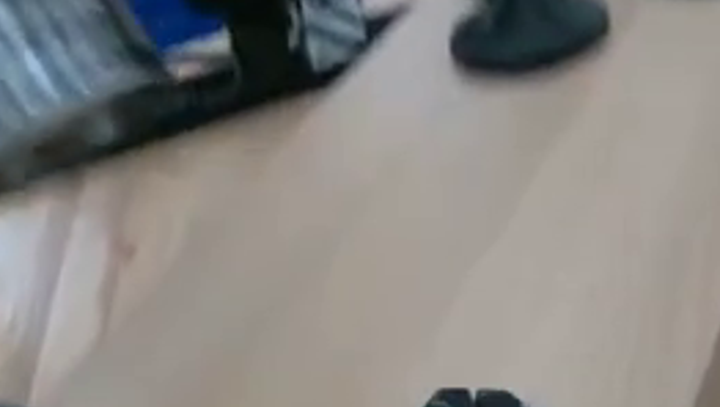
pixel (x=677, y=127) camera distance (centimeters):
32
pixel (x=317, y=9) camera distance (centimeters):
84
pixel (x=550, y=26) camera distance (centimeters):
39
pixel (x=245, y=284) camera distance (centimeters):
32
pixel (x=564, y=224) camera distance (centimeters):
30
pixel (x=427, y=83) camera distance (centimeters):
41
